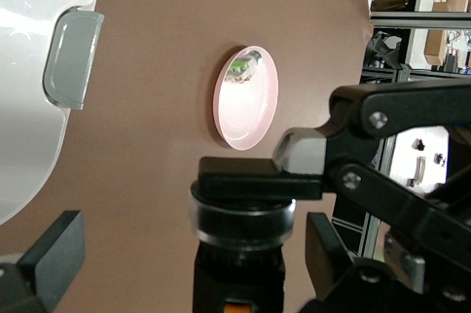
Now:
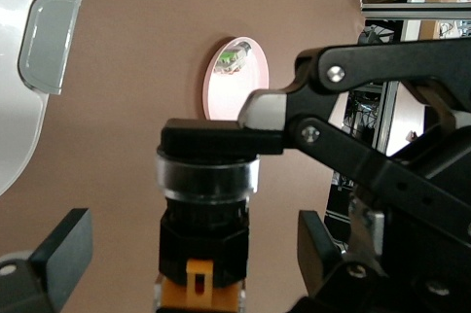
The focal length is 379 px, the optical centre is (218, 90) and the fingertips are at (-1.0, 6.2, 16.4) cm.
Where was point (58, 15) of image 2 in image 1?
[82, 32]
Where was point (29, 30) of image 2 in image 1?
[54, 48]
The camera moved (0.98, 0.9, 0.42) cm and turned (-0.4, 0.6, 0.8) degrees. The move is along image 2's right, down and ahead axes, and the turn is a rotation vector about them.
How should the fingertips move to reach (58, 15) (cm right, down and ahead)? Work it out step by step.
Match in image 1: (82, 32)
Lens distortion: small
Corrected for the turn = (82, 32) rotated by (0.4, -0.6, -0.8) degrees = (77, 31)
Parallax in x = 77 - 58 = 19 px
Pixels from centre = 77 - 218 = -141 px
Depth = (focal length × move right - pixels from centre × move ahead) / parallax = (379 × 0.98 - (-141) × 0.42) / 19 = (371.42 - (-59.22)) / 19 = 430.64 / 19 = 22.7 cm
Right of the camera = (x - centre x) × depth / focal length = (58 - 218) × 22.7 / 379 = -9.6 cm
Down from the camera = (y - centre y) × depth / focal length = (15 - 90) × 22.7 / 379 = -4.5 cm
Offset = (right, down, depth) - fingertips = (-9.6, -4.5, 22.7) - (-1.0, 6.2, 16.4) = (-8.6, -10.7, 6.3) cm
Is that point where the fingertips would close? no
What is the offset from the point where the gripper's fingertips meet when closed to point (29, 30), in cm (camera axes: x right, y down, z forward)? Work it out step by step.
Match in image 1: (54, 48)
Lens distortion: small
Corrected for the turn = (54, 48) rotated by (0.4, -0.6, -0.8) degrees = (49, 47)
Parallax in x = 49 - 29 = 20 px
Pixels from centre = 49 - 218 = -169 px
Depth = (focal length × move right - pixels from centre × move ahead) / parallax = (379 × 0.98 - (-169) × 0.42) / 20 = (371.42 - (-70.98)) / 20 = 442.4 / 20 = 22.1 cm
Right of the camera = (x - centre x) × depth / focal length = (29 - 218) × 22.1 / 379 = -11.0 cm
Down from the camera = (y - centre y) × depth / focal length = (30 - 90) × 22.1 / 379 = -3.5 cm
Offset = (right, down, depth) - fingertips = (-11.0, -3.5, 22.1) - (-1.0, 6.2, 16.4) = (-10.0, -9.7, 5.7) cm
Is that point where the fingertips would close? no
